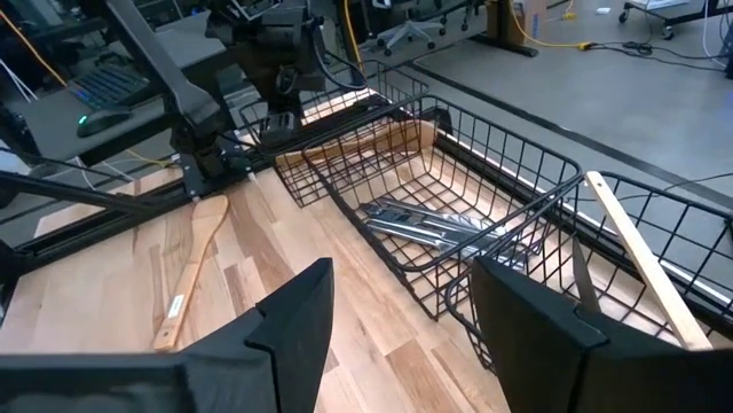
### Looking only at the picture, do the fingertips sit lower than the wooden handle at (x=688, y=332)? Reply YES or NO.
NO

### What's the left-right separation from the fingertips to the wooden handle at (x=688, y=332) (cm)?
right by 22 centimeters

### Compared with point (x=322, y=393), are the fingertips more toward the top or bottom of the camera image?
top

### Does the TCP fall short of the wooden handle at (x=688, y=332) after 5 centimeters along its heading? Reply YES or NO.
YES

